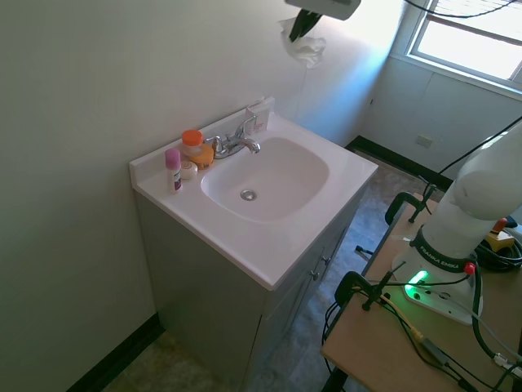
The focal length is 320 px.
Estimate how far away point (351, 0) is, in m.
0.747
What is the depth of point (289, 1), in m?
0.692
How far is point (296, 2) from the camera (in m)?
0.700
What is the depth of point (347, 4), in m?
0.756
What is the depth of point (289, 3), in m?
0.698
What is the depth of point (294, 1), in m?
0.697
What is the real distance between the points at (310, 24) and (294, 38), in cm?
5.0
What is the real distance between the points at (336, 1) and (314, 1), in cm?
6.0
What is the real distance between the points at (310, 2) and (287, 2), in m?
0.056
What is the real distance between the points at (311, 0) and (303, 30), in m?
0.088
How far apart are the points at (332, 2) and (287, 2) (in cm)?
11.6
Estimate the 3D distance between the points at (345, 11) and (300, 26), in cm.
11.1
